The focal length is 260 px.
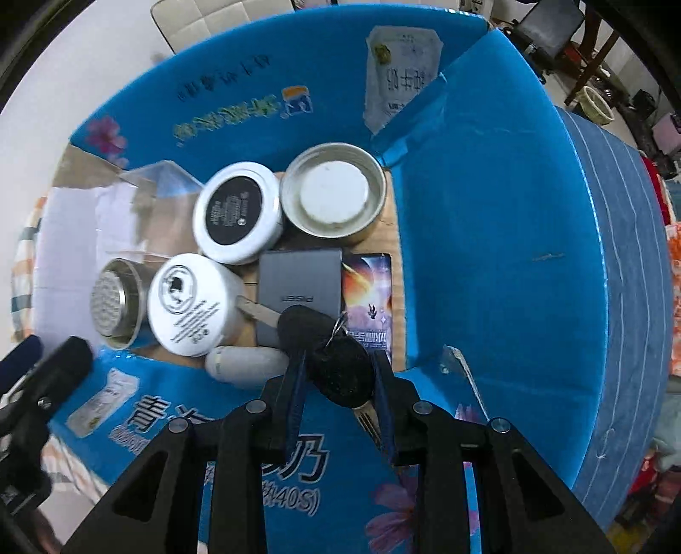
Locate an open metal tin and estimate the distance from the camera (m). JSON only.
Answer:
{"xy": [334, 196], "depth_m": 0.143}

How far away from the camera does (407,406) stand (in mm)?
79

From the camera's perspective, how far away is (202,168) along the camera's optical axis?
171mm

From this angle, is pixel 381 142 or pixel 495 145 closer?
pixel 495 145

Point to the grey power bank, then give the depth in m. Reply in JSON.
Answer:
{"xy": [300, 281], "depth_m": 0.136}

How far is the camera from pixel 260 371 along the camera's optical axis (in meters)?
0.13

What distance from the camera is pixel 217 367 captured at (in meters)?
0.13

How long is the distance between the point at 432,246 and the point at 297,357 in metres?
0.09

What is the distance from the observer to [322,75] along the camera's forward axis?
0.11 meters

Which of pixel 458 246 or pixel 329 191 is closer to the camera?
pixel 458 246

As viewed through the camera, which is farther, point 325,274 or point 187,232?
point 187,232

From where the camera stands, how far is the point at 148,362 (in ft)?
0.59

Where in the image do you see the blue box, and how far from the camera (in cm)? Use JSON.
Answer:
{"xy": [502, 255], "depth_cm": 9.4}

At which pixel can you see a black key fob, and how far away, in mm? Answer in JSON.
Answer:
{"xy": [342, 373], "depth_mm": 111}

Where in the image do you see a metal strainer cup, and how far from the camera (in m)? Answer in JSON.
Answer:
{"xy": [113, 300], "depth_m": 0.128}

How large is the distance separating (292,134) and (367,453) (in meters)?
0.19

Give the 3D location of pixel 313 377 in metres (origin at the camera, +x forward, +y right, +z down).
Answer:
(0.114, -0.011, 0.040)

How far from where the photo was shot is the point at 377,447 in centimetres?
11.4

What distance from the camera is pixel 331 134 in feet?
0.49

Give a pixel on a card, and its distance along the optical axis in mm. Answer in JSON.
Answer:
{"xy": [367, 293], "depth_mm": 120}

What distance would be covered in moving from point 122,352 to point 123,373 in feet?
0.07

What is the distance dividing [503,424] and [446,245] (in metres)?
0.09

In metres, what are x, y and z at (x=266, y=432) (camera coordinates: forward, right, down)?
(0.069, -0.022, 0.043)
